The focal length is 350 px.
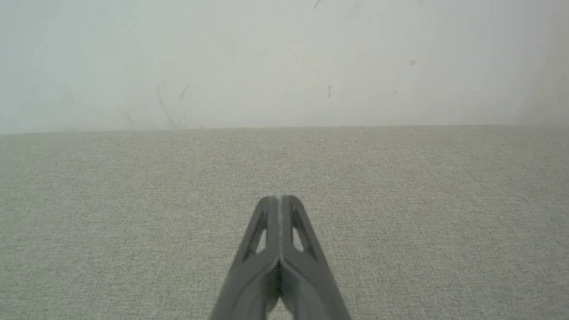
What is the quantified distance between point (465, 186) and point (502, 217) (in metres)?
0.04

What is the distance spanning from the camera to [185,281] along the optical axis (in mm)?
224

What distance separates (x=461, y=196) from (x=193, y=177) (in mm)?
235

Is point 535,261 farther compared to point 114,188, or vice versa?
point 114,188

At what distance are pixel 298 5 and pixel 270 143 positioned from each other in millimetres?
222

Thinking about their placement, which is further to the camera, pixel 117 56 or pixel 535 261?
pixel 117 56

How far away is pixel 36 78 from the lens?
523mm

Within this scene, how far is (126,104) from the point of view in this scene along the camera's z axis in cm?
55.5

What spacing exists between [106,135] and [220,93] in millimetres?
190

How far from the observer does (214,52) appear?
515mm

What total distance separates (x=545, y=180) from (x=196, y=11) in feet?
1.50

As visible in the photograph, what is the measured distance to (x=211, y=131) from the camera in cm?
41.7

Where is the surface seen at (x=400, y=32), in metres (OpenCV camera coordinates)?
(0.170, -0.188, 0.511)

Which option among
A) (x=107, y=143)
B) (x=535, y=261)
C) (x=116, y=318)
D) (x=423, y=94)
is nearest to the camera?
(x=116, y=318)

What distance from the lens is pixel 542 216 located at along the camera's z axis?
0.28 metres

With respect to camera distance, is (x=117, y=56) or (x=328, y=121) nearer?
(x=117, y=56)

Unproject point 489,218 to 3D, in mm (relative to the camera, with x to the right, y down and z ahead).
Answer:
(161, 46, 272)

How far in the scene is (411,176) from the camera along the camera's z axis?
323 millimetres

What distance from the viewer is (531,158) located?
35.7cm

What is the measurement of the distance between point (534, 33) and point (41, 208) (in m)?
0.67

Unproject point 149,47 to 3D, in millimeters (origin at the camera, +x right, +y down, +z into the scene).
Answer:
(-194, -162, 507)

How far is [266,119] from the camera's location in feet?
1.91

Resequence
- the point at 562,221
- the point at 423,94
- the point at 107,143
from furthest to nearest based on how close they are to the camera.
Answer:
the point at 423,94
the point at 107,143
the point at 562,221
